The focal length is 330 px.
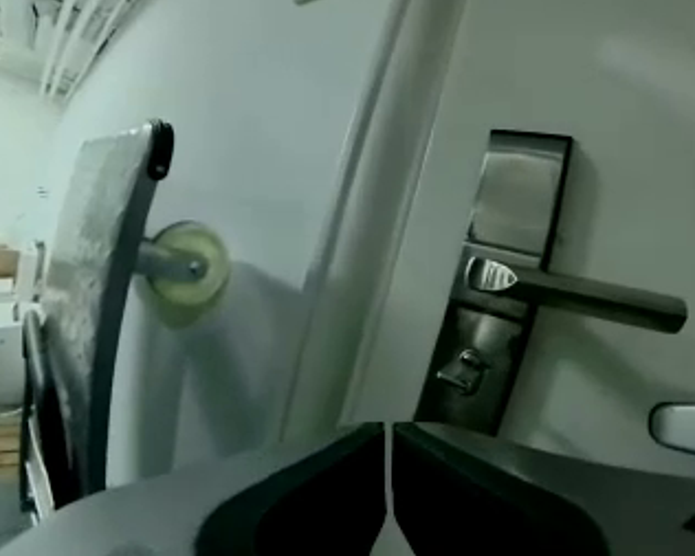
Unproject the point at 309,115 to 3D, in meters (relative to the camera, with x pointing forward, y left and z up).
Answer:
(0.436, 0.057, 0.228)

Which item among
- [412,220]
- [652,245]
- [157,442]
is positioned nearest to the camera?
[652,245]

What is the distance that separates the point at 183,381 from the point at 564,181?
637mm

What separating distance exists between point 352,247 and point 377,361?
0.391ft

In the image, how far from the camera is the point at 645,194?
0.184m

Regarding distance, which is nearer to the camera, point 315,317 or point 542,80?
point 542,80

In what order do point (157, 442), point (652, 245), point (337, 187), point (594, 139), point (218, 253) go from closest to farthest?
point (652, 245), point (594, 139), point (337, 187), point (218, 253), point (157, 442)

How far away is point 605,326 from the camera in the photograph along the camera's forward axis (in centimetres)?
19.7

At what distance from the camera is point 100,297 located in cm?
34.1

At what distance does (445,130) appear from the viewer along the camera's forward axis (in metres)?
0.281

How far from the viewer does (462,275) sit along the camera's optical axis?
25.2cm

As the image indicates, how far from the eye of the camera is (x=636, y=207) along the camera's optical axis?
188 millimetres

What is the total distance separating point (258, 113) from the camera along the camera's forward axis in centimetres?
51.7

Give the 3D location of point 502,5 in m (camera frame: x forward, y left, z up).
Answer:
(0.254, -0.152, 0.277)

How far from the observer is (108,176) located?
406 millimetres

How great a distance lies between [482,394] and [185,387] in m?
0.524

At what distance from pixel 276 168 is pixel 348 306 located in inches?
9.85

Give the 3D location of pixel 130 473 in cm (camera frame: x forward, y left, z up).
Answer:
(71.9, 56.1, -50.2)

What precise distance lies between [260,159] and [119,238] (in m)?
0.242

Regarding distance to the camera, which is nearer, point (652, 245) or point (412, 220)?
point (652, 245)

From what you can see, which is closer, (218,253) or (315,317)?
(315,317)

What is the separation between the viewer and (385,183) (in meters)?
0.326

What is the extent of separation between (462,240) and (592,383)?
0.150 metres
